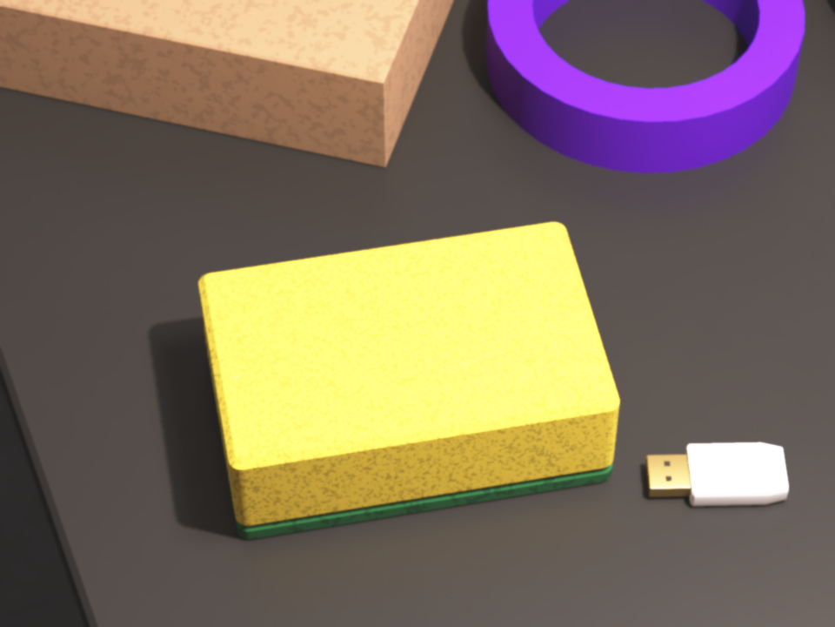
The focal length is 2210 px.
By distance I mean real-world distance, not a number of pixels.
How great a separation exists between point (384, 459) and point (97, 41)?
0.625 ft

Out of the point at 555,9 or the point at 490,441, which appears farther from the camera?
the point at 555,9

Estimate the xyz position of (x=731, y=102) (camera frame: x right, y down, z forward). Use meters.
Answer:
(0.101, -0.068, 0.712)

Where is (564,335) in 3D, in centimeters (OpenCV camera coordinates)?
(4.2, 0.6, 63.5)

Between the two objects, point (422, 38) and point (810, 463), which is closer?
point (810, 463)

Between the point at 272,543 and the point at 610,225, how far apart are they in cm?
16.0

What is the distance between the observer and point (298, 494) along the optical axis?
2.040ft

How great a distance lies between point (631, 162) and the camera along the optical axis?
0.723 meters

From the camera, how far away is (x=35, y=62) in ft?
2.417

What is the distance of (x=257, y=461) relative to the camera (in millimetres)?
608

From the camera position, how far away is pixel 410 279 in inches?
25.52

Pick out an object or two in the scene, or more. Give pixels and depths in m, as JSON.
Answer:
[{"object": "sponge", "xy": [407, 379], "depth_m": 0.625}]

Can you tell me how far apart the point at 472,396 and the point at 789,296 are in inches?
4.99

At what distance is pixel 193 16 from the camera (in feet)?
2.349

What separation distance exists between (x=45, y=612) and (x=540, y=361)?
32.97 inches

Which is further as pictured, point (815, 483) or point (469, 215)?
point (469, 215)

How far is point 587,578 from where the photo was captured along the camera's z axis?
62.7 cm

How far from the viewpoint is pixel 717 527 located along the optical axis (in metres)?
0.637
